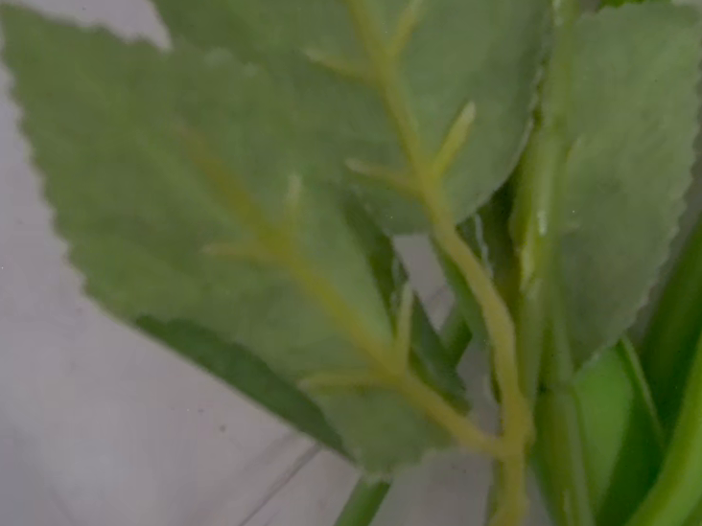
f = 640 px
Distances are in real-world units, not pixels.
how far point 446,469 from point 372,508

The real-world distance between point 446,469 and point 372,508 is approximately 14 mm.

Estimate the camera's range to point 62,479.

Point 62,479 appears at a camera distance of 121 mm.

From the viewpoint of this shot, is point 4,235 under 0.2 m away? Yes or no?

Yes

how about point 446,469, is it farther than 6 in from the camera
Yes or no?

No

